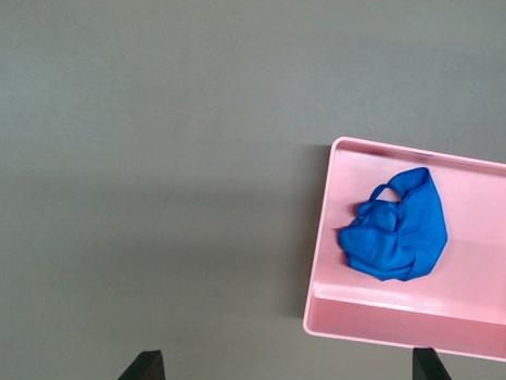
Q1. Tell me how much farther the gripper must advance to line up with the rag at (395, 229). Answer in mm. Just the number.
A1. 394

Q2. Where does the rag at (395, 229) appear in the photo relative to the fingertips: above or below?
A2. above

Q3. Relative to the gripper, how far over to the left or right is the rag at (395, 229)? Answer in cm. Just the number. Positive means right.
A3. 12.0

